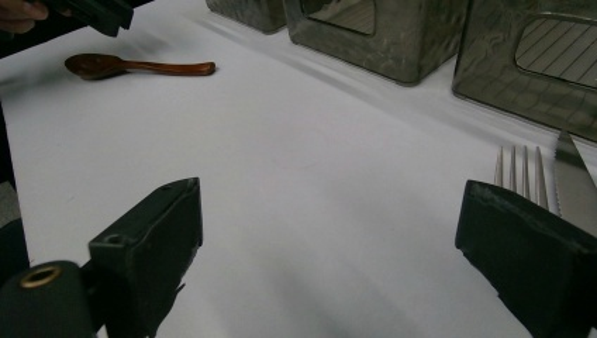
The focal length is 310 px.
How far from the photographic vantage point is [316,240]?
15.7 centimetres

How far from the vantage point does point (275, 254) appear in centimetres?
15.6

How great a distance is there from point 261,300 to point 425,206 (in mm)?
94

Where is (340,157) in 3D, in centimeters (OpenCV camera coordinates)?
(2.6, -0.7, 19.1)

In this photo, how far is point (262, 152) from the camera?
20.8 centimetres

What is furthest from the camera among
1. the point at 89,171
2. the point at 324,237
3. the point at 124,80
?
the point at 124,80

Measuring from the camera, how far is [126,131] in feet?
0.85

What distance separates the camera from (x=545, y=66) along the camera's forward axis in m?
0.22

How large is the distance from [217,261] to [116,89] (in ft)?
0.82

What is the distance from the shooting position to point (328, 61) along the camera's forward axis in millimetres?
271

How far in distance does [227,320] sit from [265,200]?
0.07 metres

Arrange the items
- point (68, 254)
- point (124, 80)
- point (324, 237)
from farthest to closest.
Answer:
point (124, 80), point (68, 254), point (324, 237)

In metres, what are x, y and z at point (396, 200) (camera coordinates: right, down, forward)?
(0.052, 0.017, 0.163)

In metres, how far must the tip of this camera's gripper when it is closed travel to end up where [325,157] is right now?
0.08

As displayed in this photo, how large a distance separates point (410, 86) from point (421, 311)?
0.16 metres

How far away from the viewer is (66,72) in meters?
0.37

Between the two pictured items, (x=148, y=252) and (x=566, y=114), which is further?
(x=566, y=114)

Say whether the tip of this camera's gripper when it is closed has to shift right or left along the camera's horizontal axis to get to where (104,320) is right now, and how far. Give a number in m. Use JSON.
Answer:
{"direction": "left", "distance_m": 0.049}

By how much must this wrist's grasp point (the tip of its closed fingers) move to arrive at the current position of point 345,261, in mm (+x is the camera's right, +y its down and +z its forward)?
(14, 37, 33)

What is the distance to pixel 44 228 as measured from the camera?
0.657ft

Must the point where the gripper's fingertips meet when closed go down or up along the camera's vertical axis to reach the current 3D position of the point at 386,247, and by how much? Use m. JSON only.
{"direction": "down", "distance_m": 0.031}

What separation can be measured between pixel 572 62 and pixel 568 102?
0.08 meters

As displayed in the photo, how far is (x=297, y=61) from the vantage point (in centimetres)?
28.2

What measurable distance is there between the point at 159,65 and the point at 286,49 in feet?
0.43

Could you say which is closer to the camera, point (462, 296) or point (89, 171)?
point (462, 296)

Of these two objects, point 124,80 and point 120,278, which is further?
point 124,80

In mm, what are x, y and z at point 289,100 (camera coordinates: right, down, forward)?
(-7, -54, 243)
